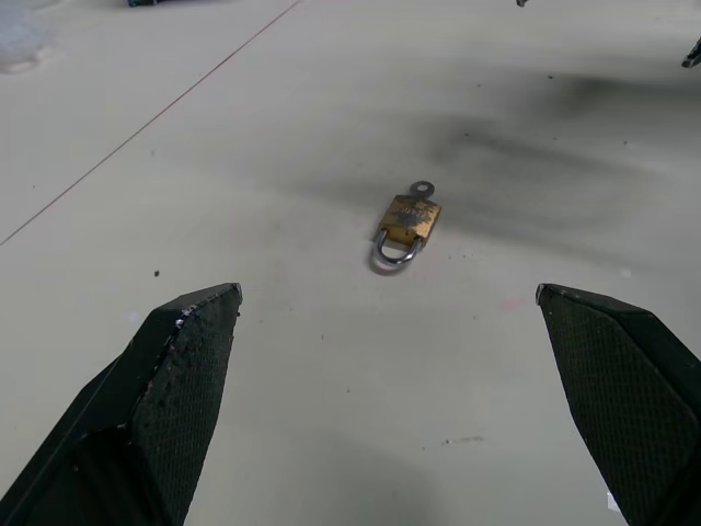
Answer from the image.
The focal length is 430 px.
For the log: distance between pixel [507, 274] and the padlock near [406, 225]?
~0.049 meters
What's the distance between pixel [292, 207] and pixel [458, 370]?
Close to 0.116 meters.
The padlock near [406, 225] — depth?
About 0.196 meters from the camera.
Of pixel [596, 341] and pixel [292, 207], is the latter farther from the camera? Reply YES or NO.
YES.
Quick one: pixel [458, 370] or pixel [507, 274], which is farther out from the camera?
Pixel [507, 274], it's more distant.
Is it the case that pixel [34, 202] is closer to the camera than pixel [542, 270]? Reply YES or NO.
NO.
